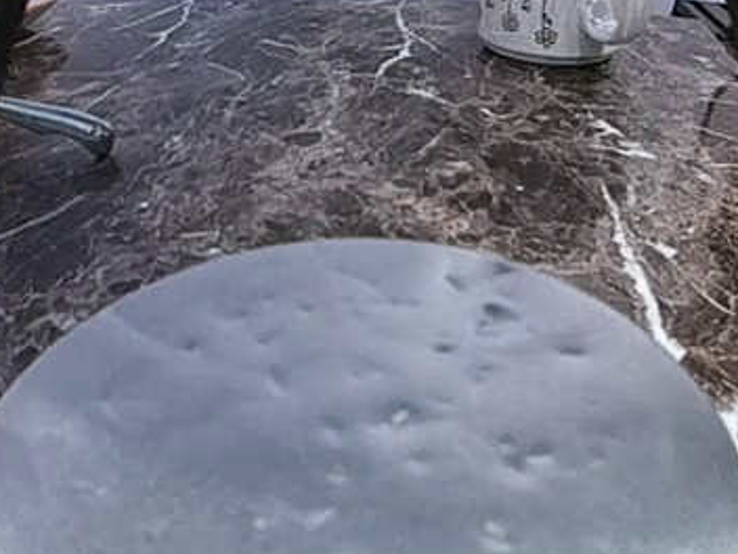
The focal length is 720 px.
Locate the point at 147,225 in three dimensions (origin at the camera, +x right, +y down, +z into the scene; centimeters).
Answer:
(-7.6, -1.7, 24.0)

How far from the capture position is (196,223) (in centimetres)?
24.0

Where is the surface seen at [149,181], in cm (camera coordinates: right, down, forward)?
(-8.4, -3.6, 26.7)

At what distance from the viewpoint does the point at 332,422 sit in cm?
7.2

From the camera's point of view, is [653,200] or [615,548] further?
[653,200]

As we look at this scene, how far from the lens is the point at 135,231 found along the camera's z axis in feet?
0.776

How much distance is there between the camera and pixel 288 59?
0.399 meters

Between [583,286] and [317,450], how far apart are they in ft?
0.510

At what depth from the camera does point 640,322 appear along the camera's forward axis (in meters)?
0.192

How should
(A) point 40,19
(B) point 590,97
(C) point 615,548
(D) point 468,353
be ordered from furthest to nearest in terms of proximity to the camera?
(A) point 40,19 > (B) point 590,97 > (D) point 468,353 > (C) point 615,548

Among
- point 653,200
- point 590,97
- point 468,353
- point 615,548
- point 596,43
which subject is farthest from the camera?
point 596,43

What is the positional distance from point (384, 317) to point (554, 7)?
326 mm

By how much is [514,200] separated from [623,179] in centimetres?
5.0

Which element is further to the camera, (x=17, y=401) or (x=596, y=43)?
(x=596, y=43)

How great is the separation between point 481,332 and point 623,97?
304 mm

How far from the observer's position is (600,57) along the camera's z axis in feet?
1.245

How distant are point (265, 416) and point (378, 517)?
1.7cm

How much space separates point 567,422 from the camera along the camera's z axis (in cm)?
7.0

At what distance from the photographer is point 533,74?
374mm

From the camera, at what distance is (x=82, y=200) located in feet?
0.837

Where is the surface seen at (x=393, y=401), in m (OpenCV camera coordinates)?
(0.003, 0.013, 0.074)

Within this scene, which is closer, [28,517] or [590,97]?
[28,517]

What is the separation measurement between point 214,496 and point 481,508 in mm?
24
